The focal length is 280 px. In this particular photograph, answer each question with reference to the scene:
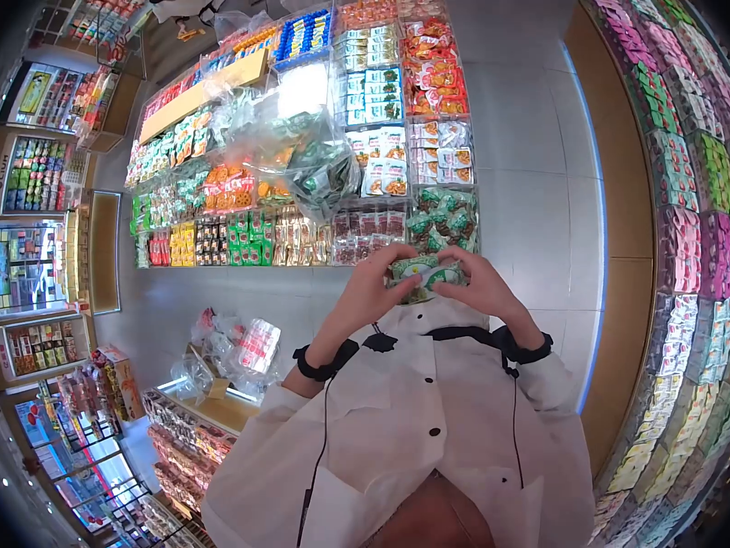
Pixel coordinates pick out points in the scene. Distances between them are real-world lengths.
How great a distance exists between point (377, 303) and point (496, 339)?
0.738 ft

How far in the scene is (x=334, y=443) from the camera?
0.236m

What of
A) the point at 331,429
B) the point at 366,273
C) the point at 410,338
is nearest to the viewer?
the point at 331,429

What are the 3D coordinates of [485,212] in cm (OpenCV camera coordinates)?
(68.8, -35.1, 146.9)

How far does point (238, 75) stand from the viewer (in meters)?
0.710

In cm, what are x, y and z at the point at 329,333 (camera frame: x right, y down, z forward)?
(-5.0, 8.4, 38.8)

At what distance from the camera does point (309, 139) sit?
706 mm

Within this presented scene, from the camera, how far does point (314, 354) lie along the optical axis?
39.4cm

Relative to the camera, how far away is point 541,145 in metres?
1.254

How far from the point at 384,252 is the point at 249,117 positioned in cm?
72.2

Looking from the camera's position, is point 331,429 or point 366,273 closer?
point 331,429

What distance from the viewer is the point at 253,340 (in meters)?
1.869

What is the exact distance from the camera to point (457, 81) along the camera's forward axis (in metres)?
0.801

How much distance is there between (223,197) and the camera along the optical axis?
3.112 ft

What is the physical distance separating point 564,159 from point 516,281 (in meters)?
0.796

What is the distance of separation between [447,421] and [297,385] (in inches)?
9.64

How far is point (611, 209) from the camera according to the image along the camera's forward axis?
1062mm

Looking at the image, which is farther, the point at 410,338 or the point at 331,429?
the point at 410,338

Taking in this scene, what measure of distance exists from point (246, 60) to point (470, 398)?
4.144 ft

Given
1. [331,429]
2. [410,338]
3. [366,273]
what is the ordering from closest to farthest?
[331,429] → [366,273] → [410,338]

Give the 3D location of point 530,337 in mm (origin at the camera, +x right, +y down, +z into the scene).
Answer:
(247, 95, 356)

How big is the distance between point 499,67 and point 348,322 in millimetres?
2009
